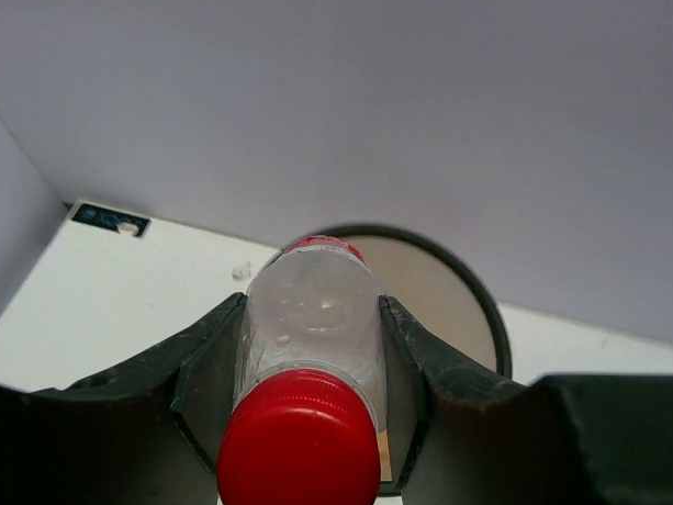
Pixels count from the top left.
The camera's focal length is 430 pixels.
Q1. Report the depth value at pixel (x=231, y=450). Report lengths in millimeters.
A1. Roughly 81 millimeters.

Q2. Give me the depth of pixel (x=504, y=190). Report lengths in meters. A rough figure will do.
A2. The camera is 0.43 meters from pixel (x=504, y=190).

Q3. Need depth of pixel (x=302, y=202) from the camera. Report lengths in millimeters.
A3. Maybe 524 millimeters.

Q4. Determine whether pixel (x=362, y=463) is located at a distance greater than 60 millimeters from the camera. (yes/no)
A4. Yes

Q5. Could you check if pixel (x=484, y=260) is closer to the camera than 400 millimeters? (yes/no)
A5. No

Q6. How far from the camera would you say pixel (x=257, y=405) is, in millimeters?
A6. Somewhere near 83 millimeters.

